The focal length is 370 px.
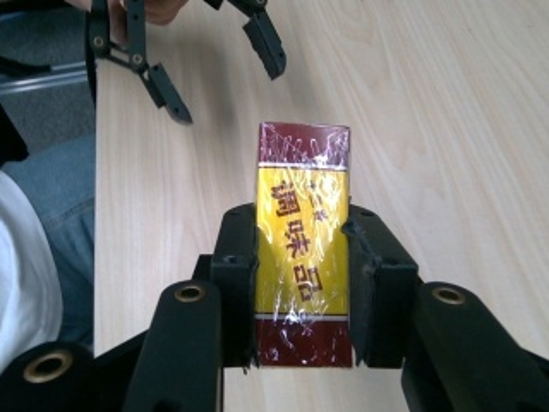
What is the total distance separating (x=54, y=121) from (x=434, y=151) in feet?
3.792

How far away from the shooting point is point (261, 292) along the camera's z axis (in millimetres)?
88

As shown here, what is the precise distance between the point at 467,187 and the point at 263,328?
24.2 centimetres

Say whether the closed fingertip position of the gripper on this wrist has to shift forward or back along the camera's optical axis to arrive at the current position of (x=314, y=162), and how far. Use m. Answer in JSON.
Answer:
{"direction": "back", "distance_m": 0.019}

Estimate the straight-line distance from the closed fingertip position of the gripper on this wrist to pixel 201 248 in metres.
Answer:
0.165

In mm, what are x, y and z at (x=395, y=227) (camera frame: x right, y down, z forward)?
(85, 15, 267)

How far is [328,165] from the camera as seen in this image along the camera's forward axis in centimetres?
9.4

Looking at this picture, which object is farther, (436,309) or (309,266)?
(309,266)

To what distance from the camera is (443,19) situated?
1.141 feet

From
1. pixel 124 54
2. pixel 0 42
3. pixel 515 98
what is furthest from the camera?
pixel 0 42

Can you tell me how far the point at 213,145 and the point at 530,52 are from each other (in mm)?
283

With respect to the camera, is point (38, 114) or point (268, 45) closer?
point (268, 45)

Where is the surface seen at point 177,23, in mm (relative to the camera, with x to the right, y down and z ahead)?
(-96, -181, 363)

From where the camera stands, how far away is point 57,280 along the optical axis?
347 mm

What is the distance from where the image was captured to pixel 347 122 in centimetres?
30.6

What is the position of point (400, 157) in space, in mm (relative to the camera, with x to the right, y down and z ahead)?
(97, -38, 290)

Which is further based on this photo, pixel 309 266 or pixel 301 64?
pixel 301 64

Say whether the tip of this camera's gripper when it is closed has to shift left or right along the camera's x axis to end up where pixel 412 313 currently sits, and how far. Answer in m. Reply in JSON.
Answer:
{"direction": "right", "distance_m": 0.022}

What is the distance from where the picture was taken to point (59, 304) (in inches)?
13.29

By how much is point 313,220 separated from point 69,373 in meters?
0.059

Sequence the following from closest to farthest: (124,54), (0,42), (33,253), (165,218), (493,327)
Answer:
(493,327)
(124,54)
(165,218)
(33,253)
(0,42)

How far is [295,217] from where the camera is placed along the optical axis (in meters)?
0.092

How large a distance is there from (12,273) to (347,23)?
0.377 m

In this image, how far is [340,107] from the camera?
12.30 inches

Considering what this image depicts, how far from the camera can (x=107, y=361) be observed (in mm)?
62

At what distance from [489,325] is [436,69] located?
31.3 centimetres

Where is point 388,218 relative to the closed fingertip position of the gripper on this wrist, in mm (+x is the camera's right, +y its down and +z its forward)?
(77, 3, 157)
